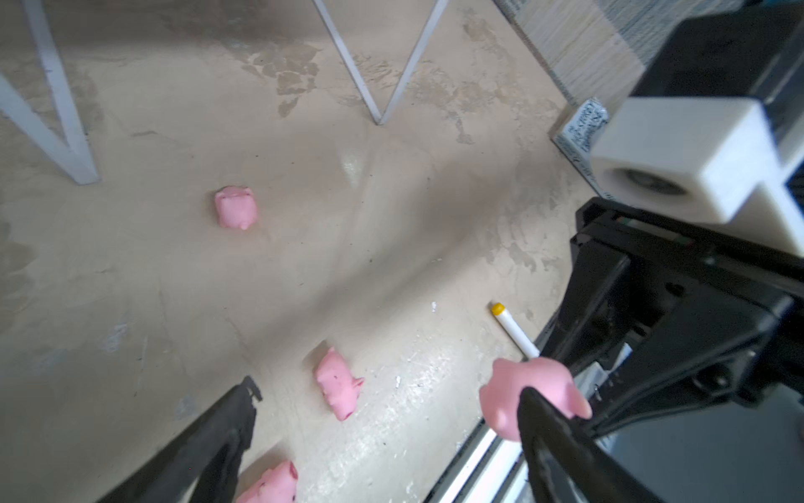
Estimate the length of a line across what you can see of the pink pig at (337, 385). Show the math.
True size: about 4.1 cm
Opposite edges: (318, 365), (356, 404)
Size in the image = sqrt((356 - 318)^2 + (404 - 365)^2) = 54 px
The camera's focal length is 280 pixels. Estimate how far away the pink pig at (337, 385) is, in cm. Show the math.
Depth = focal length * true size / size in the image = 280 * 4.1 / 54 = 21.3 cm
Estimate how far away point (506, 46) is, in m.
0.542
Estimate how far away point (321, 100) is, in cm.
33.8
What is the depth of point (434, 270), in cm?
32.0
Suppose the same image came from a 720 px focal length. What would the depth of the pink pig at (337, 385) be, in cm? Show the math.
Depth = focal length * true size / size in the image = 720 * 4.1 / 54 = 54.7 cm
